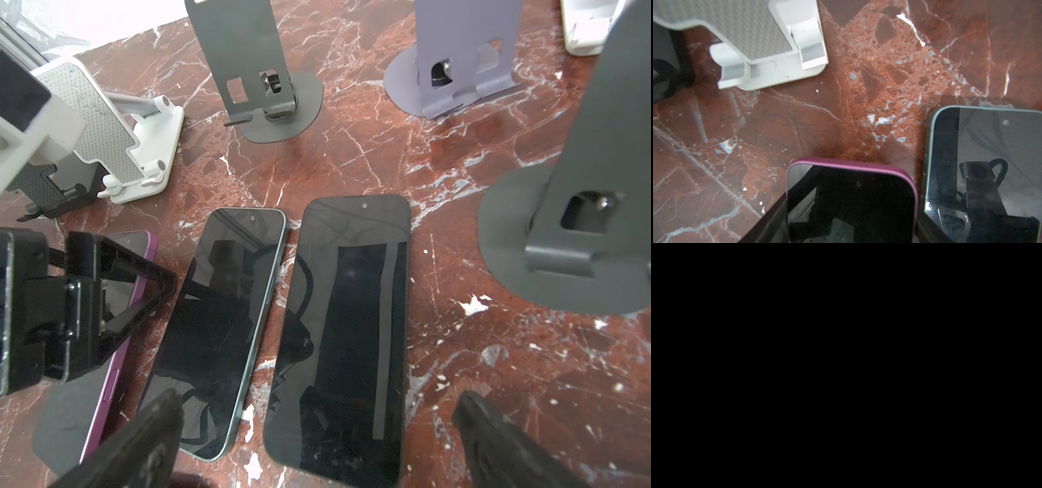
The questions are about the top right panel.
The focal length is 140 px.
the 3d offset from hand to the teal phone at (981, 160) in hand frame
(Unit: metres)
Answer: 0.085 m to the right, 0.029 m up, 0.004 m forward
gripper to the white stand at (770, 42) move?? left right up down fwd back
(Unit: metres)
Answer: 0.041 m to the left, 0.090 m up, 0.024 m forward
